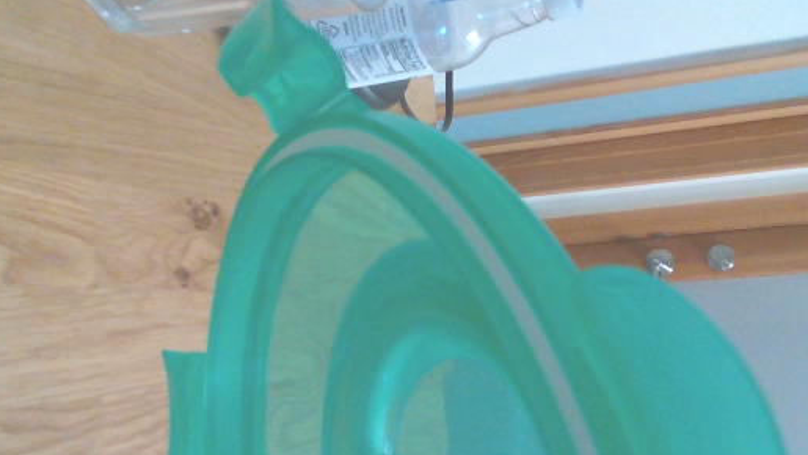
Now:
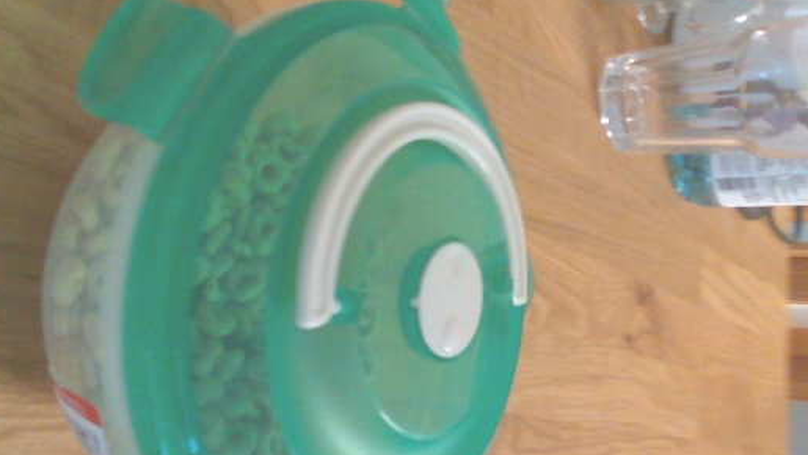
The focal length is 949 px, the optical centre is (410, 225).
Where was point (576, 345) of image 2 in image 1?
[77, 298]
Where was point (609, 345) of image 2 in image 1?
[145, 288]
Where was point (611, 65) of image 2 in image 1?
out of view
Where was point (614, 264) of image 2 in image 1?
[140, 182]
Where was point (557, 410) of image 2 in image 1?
[47, 389]
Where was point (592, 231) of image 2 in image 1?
[88, 143]
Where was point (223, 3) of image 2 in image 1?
out of view
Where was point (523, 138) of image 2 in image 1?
out of view
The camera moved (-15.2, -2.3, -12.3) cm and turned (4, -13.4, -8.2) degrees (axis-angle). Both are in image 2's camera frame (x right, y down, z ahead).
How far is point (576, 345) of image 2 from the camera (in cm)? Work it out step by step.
In image 1: (77, 298)
Lens distortion: small
Without the rotation = (77, 298) rotated by (-4, 13.4, 8.2) degrees = (298, 329)
Parallax in x = 298 - 576 = -278 px
Pixels from centre = 298 - 410 = -112 px
Depth = (focal length · move right - pixels from centre · move ahead) / parallax = (949 · (-15.2) - (-112) · (-12.3)) / (-278) = (-14424.8 - 1377.6) / (-278) = -15802.4 / (-278) = 56.8 cm
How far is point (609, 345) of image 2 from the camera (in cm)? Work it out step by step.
In image 1: (145, 288)
Lens distortion: small
Without the rotation = (145, 288) rotated by (-4, 13.4, 8.2) degrees = (361, 330)
Parallax in x = 361 - 609 = -248 px
Pixels from centre = 361 - 410 = -49 px
Depth = (focal length · move right - pixels from centre · move ahead) / parallax = (949 · (-15.2) - (-49) · (-12.3)) / (-248) = (-14424.8 - 602.7) / (-248) = -15027.5 / (-248) = 60.6 cm
